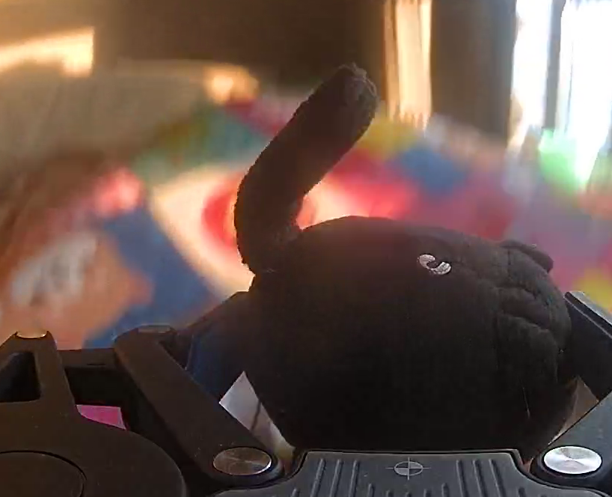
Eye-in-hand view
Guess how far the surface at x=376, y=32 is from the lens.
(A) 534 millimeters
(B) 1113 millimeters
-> B
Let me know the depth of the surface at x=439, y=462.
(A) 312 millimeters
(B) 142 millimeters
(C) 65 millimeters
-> C
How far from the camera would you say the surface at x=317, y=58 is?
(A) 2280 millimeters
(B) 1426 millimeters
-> B
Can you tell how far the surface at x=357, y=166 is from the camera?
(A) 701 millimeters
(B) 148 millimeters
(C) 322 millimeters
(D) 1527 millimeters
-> A
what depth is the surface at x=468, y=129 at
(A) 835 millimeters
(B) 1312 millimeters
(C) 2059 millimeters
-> B
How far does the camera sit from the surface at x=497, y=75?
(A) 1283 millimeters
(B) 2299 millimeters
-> A
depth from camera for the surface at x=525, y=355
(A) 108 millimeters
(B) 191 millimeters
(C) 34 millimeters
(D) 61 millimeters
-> A
